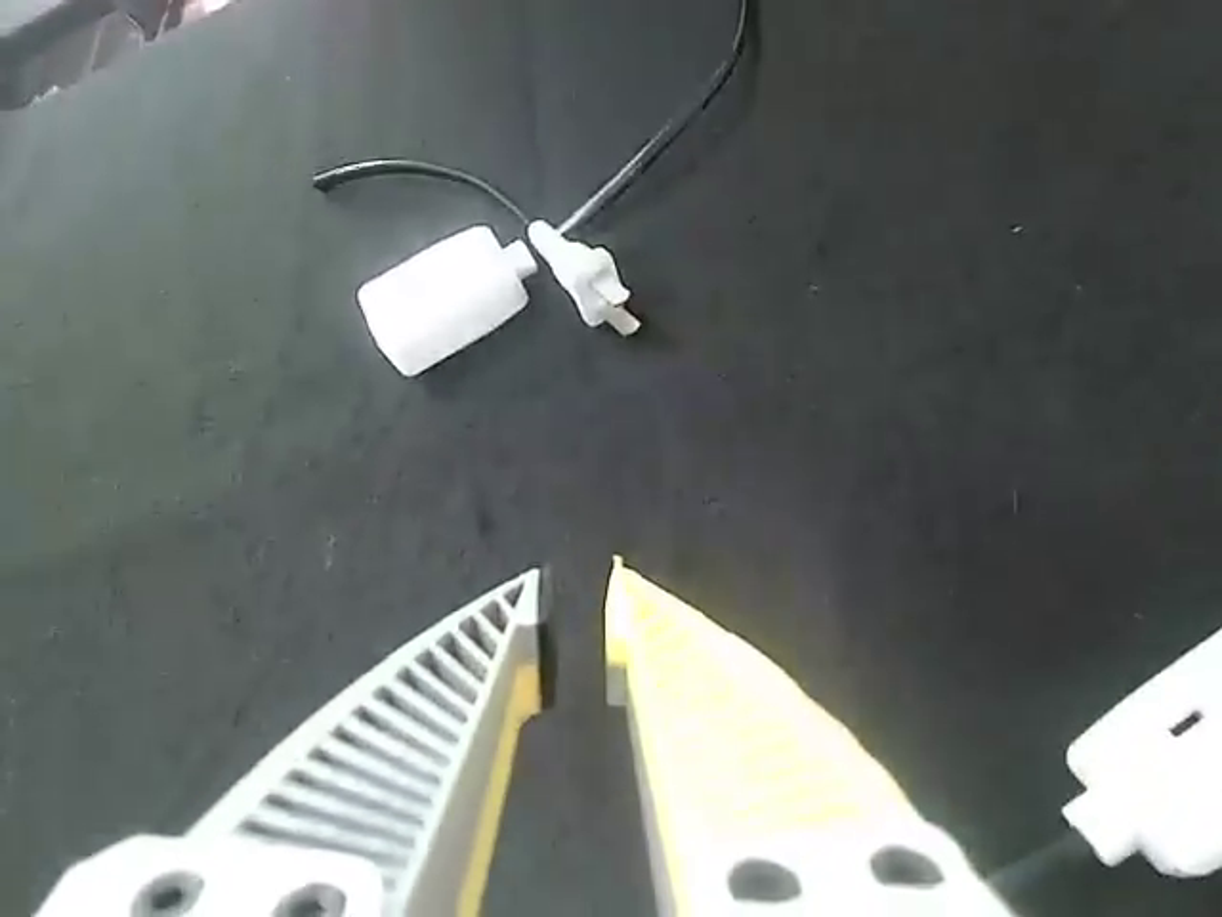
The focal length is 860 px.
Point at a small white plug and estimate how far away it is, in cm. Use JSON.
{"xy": [583, 268], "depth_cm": 26.7}
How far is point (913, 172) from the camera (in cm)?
26.5
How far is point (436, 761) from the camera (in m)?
0.093
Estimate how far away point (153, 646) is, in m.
0.305
